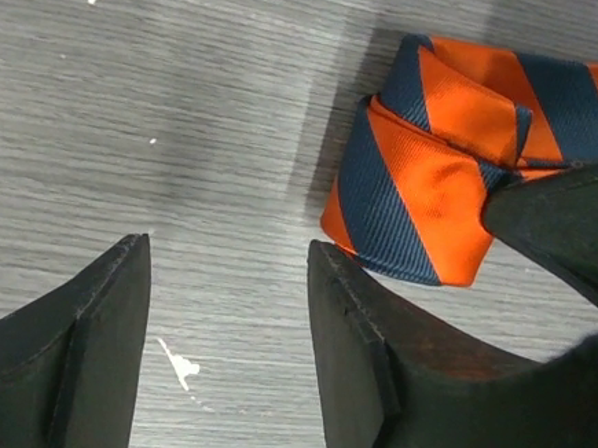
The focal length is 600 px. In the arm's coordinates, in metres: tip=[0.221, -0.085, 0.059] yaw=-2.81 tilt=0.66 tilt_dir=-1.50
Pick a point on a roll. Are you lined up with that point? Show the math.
Roll: at (424, 182)
Where the gripper would land if lowered vertically: (200, 198)
Error right in the picture ≈ 0.059 m
Error up in the picture ≈ 0.012 m
Picture right, in the arm's axes = (cos(yaw), sin(yaw)) = (cos(-2.81), sin(-2.81)) = (-0.946, -0.326)
Picture up, in the arm's axes = (-sin(yaw), cos(yaw)) = (0.326, -0.946)
Move = error right × picture right + error up × picture up = 0.059 × (-0.946, -0.326) + 0.012 × (0.326, -0.946) = (-0.052, -0.031) m
Target = tip + move = (0.221, -0.085) + (-0.052, -0.031) = (0.169, -0.116) m
Length of the move = √((-0.052)² + (-0.031)²) = 0.061 m
Lined up (within 0.02 m)? 0.061 ≥ 0.02, so no
